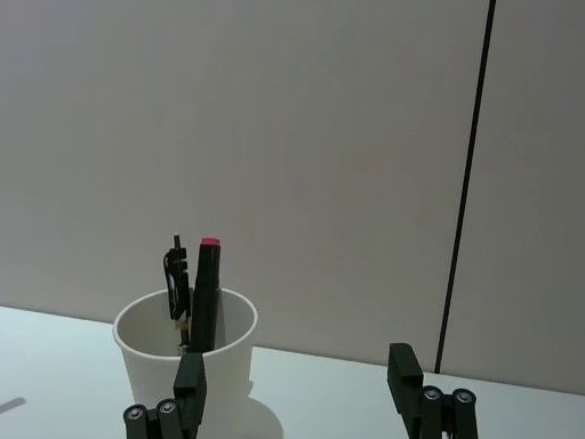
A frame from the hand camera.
<question>i need the depth for point (17, 292)
(in inches)</question>
<answer>about 19.7 inches</answer>
<question>Tell me if point (497, 325) is nearer to the camera than 30 inches. (yes/no)</question>
<answer>yes</answer>
<question>Tell me if point (141, 274) is nearer to the camera than 11 inches. (yes/no)</question>
<answer>no</answer>
